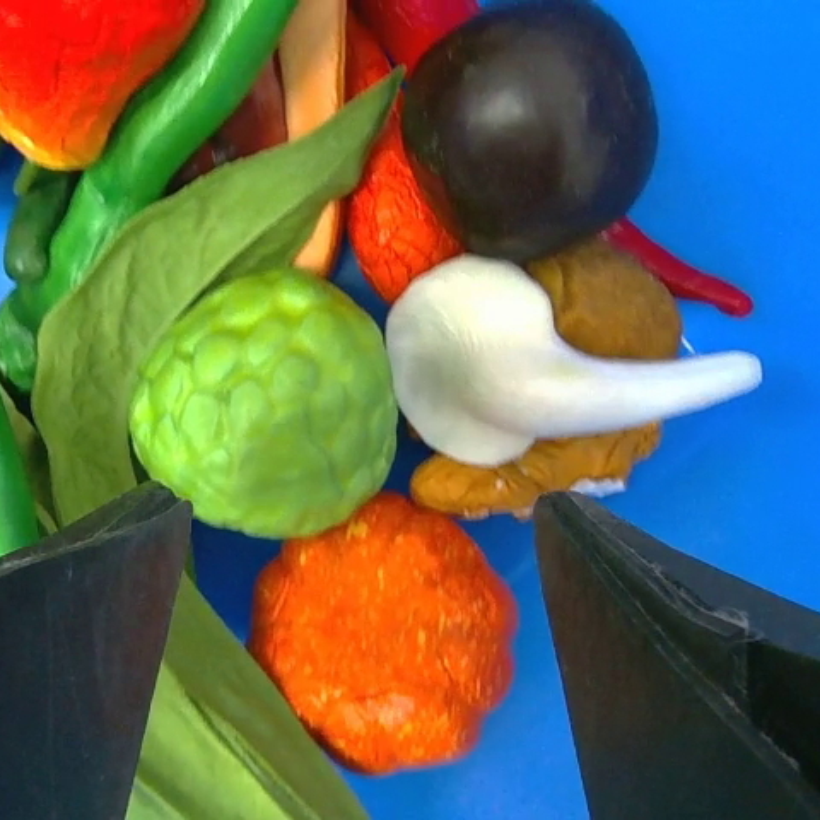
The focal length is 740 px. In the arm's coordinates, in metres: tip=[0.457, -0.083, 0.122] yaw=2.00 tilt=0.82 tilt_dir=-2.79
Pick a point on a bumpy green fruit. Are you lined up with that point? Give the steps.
Bumpy green fruit: pixel (262, 410)
Spot straight below the gripper: (346, 467)
Offset right in the picture: about -0.022 m
Offset up in the picture: about 0.015 m
Picture right, in the arm's axes = (cos(yaw), sin(yaw)) = (cos(2.00), sin(2.00)) = (-0.416, 0.909)
Picture up, in the arm's axes = (-sin(yaw), cos(yaw)) = (-0.909, -0.416)
Move = offset right * picture right + offset up * picture up = -0.022 * (-0.416, 0.909) + 0.015 * (-0.909, -0.416) = (-0.004, -0.026) m
Goal = tip + move = (0.457, -0.083) + (-0.004, -0.026) = (0.453, -0.109) m
Distance to move = sqrt((-0.004)^2 + (-0.026)^2) = 0.026 m
Lined up (within 0.02 m)? 0.026 >= 0.02, so no
